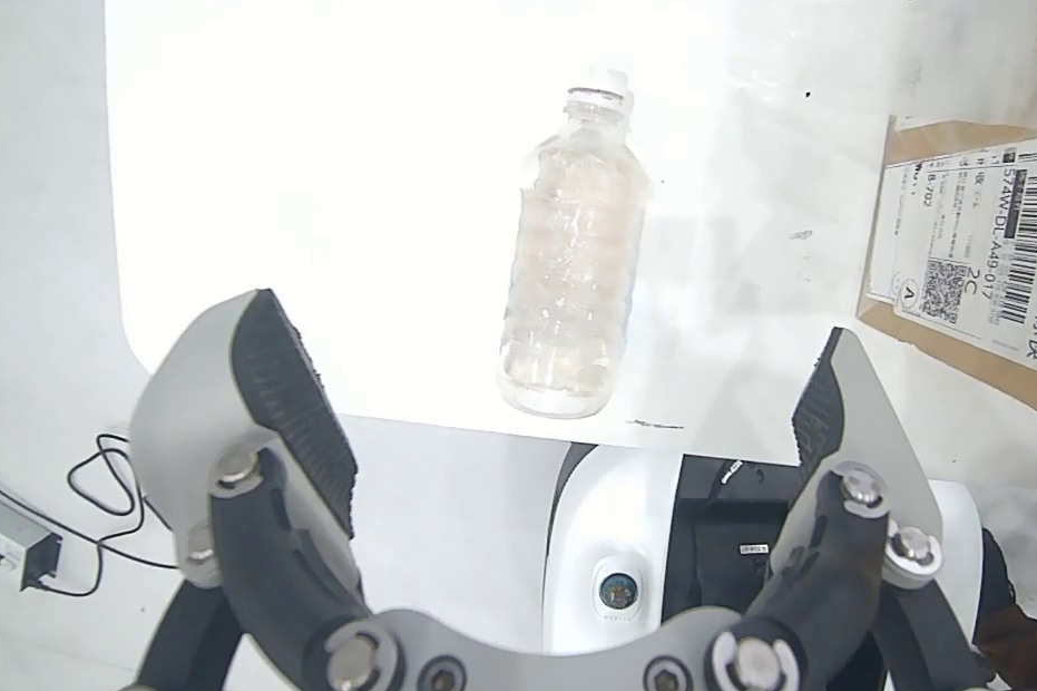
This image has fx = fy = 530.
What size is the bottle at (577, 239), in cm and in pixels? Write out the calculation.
Real size: about 20.0 cm
Endpoints: (548, 416), (605, 70)
Size in the image = sqrt((605 - 548)^2 + (416 - 70)^2) = 351 px
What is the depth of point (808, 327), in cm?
32.4
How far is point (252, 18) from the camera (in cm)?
30.2
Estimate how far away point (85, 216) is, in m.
0.97
